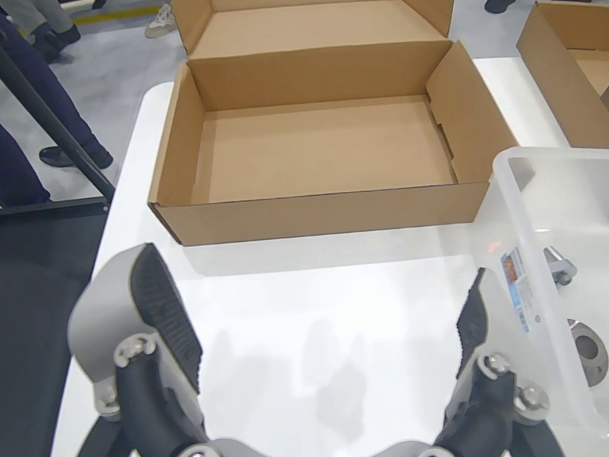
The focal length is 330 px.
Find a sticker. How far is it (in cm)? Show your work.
Pixel: (512, 265)
Endpoints: (509, 254), (529, 320)
Apparent size = sqrt((529 - 509)^2 + (320 - 254)^2) = 69 px
True size ≈ 4.9 cm
Depth = focal length * true size / apparent size = 330 * 4.9 / 69 = 23.4 cm
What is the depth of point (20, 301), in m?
0.465
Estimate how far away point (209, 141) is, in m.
0.384
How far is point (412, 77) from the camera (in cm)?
40.0
